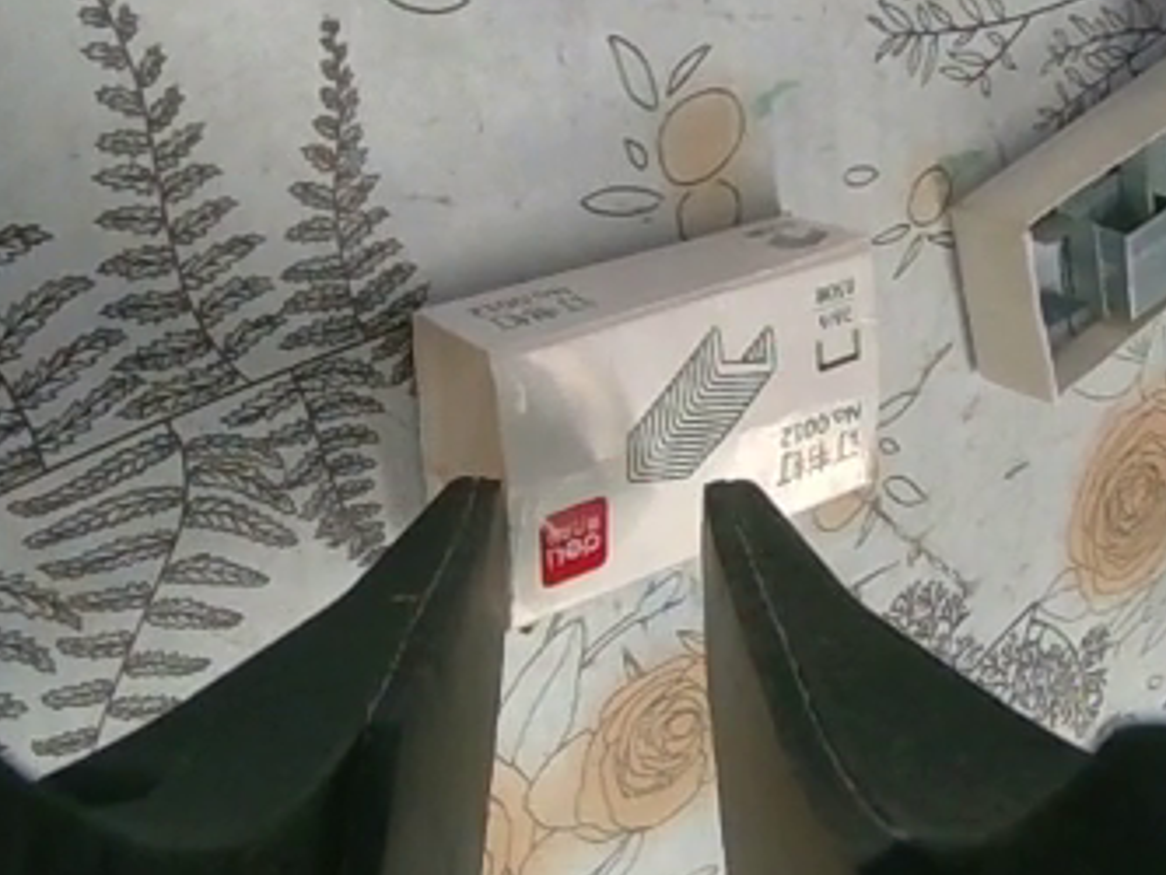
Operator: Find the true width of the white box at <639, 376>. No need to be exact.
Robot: Close to 3 cm.
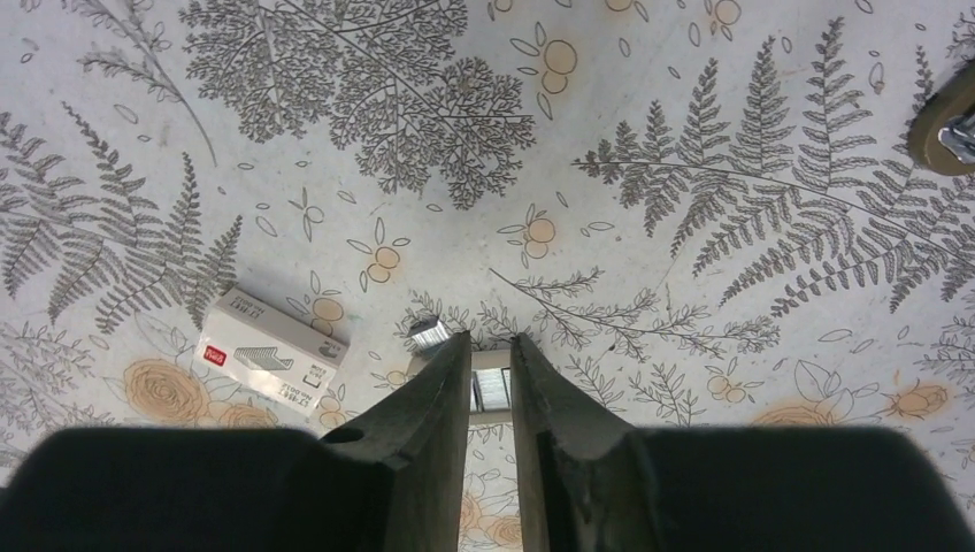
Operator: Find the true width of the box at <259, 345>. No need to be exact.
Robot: Close to 3 cm.
